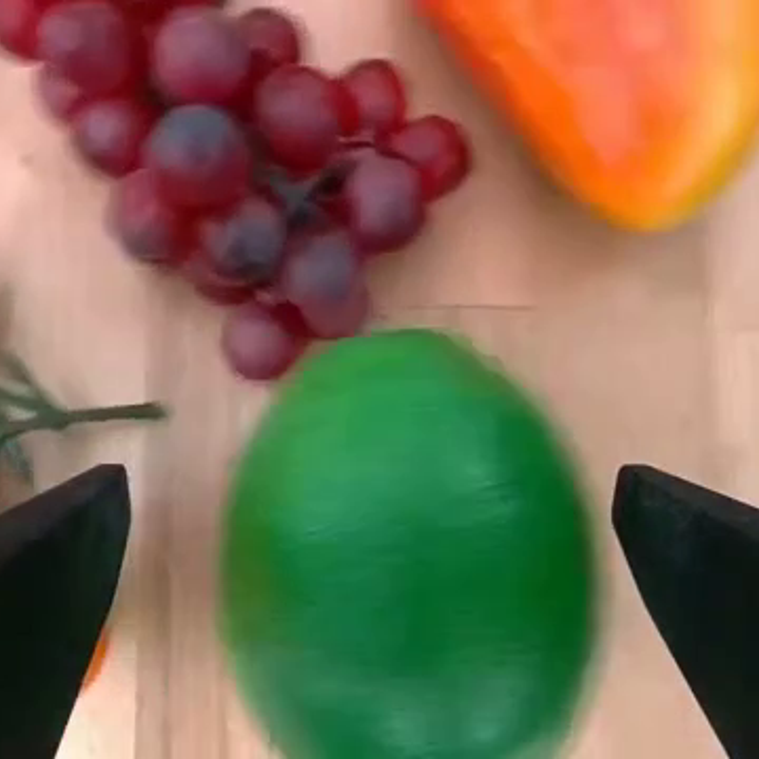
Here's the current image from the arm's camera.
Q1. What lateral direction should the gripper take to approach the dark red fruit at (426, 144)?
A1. Right.

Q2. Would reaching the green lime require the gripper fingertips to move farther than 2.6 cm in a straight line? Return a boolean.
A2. False

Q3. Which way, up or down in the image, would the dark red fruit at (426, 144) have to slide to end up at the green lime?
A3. Down.

